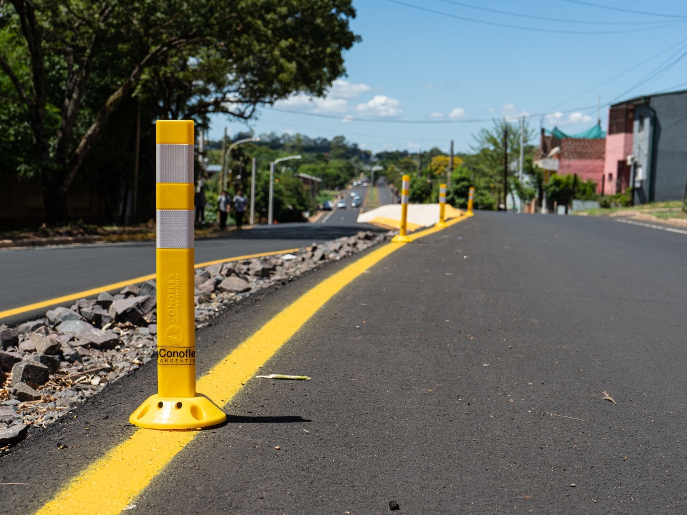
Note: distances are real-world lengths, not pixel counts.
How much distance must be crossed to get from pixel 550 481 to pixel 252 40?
1929 cm

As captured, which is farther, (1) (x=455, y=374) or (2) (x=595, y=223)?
(2) (x=595, y=223)

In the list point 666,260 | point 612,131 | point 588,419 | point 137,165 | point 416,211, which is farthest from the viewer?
point 612,131

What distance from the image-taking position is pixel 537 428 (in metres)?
2.88

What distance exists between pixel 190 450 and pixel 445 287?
159 inches

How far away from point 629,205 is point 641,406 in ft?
170

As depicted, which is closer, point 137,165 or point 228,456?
point 228,456

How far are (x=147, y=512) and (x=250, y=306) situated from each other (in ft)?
11.1

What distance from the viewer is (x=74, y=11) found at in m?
18.3

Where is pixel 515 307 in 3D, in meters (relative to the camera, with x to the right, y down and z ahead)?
(1.29, 0.38, 5.46)

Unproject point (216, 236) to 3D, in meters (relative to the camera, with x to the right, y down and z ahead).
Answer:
(-3.93, -0.66, 22.57)

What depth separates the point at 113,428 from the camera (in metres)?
2.76

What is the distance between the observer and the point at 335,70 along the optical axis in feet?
80.7

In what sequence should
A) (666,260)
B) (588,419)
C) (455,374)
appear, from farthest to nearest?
(666,260)
(455,374)
(588,419)

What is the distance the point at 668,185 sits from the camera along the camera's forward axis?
48.5 meters

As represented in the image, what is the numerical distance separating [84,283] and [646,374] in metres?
6.23

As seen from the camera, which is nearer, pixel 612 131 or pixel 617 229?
pixel 617 229

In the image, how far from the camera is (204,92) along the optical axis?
1127 inches

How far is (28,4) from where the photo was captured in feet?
57.2

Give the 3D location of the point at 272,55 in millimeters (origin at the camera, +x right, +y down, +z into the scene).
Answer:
(-2035, -5812, 20975)

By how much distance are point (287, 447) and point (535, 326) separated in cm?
263

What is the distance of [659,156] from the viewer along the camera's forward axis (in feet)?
159

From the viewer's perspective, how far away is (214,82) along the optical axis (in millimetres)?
26844
